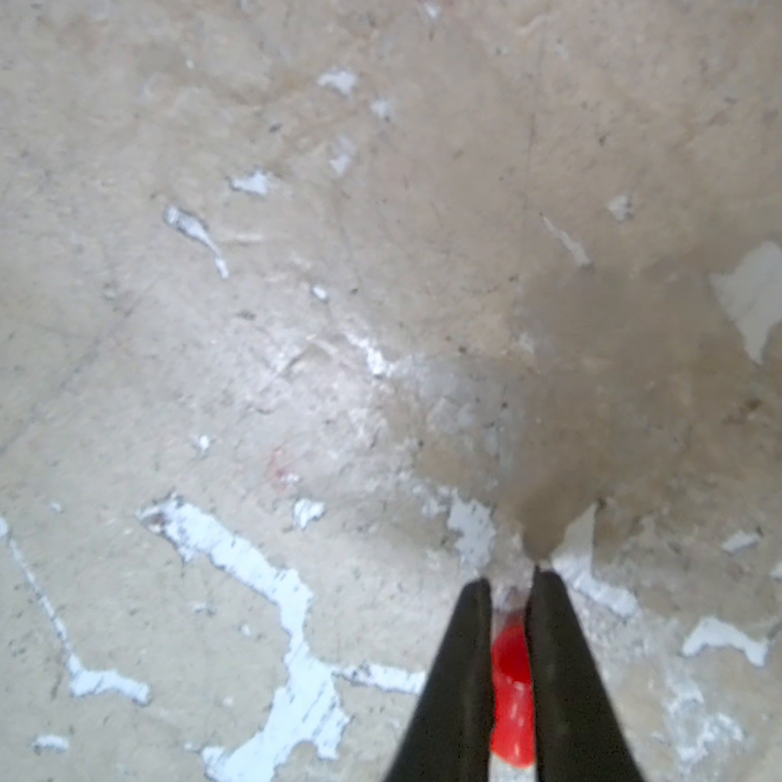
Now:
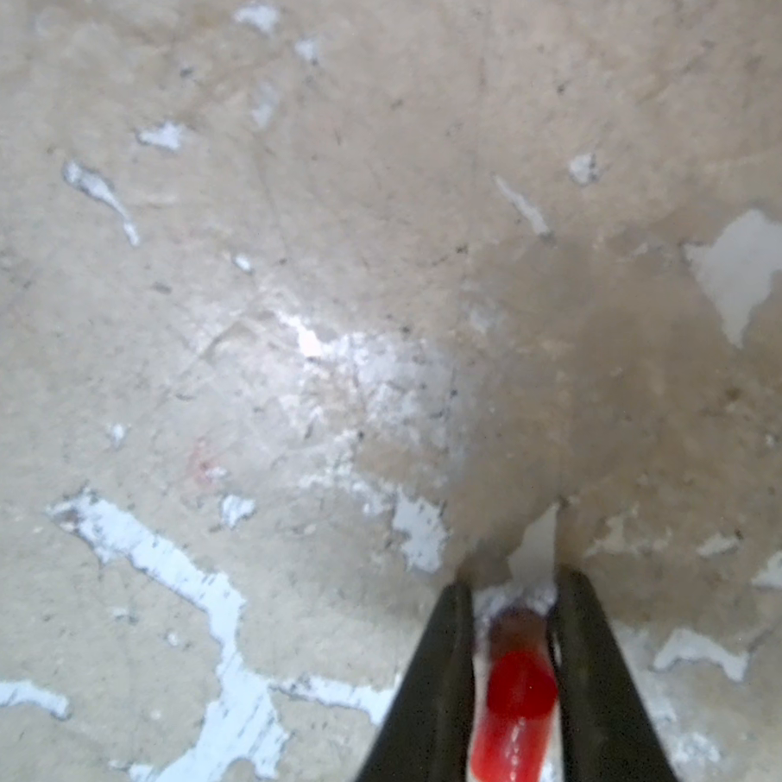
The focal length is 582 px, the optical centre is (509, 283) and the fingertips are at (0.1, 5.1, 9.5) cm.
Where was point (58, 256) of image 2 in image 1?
[156, 288]
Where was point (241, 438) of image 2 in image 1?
[313, 448]
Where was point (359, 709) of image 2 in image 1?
[413, 694]
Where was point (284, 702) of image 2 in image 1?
[346, 688]
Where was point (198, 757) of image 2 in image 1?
[265, 740]
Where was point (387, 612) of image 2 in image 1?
[441, 604]
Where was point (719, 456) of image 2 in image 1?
[741, 460]
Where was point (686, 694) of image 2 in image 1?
[712, 678]
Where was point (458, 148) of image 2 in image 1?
[511, 191]
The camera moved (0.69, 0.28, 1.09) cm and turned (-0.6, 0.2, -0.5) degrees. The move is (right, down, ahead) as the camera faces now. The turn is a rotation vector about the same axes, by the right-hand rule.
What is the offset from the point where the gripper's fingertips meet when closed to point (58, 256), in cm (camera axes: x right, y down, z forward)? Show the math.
Match in image 1: (156, 288)
Lens distortion: small
With the camera's turn undone = (156, 288) rotated by (0.6, -0.2, 0.5) degrees = (153, 279)
Disparity in x = 153 - 58 = 95 px
Pixels from centre = 153 - 509 = -356 px
Depth = (focal length * move right - pixels from centre * move ahead) / disparity = (582 * 0.69 - (-356) * 1.09) / 95 = (401.58 - (-388.04)) / 95 = 789.62 / 95 = 8.3 cm
Right of the camera = (x - centre x) * depth / focal length = (58 - 509) * 8.3 / 582 = -6.4 cm
Down from the camera = (y - centre y) * depth / focal length = (256 - 283) * 8.3 / 582 = -0.4 cm
From the fingertips = (right, down, depth) - fingertips = (-6.4, -0.4, 8.3) - (0.1, 5.1, 9.5) = (-6.5, -5.5, -1.2) cm
Between the fingers? no
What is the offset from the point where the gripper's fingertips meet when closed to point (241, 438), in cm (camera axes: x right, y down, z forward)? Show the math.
Match in image 1: (313, 448)
Lens distortion: small
With the camera's turn undone = (313, 448) rotated by (0.6, -0.2, 0.5) degrees = (310, 440)
Disparity in x = 310 - 241 = 69 px
Pixels from centre = 310 - 509 = -199 px
Depth = (focal length * move right - pixels from centre * move ahead) / disparity = (582 * 0.69 - (-199) * 1.09) / 69 = (401.58 - (-216.91)) / 69 = 618.49 / 69 = 9.0 cm
Right of the camera ~ -4.1 cm
Down from the camera ~ 2.2 cm
From the fingertips = (right, down, depth) - fingertips = (-4.1, 2.2, 9.0) - (0.1, 5.1, 9.5) = (-4.2, -2.9, -0.5) cm
Between the fingers? no
